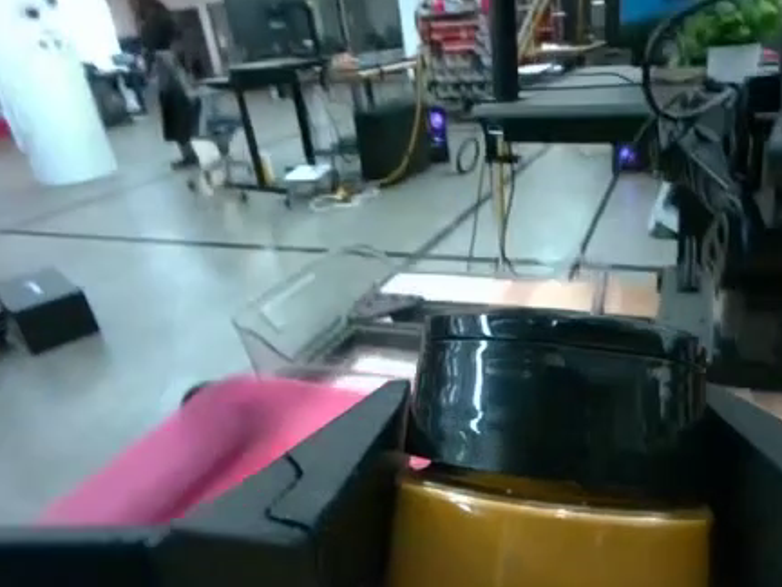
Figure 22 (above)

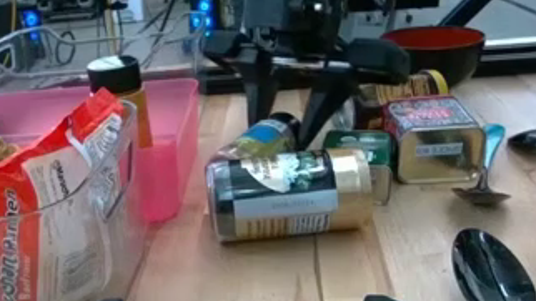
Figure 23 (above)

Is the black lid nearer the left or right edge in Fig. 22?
right
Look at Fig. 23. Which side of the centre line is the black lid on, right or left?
left
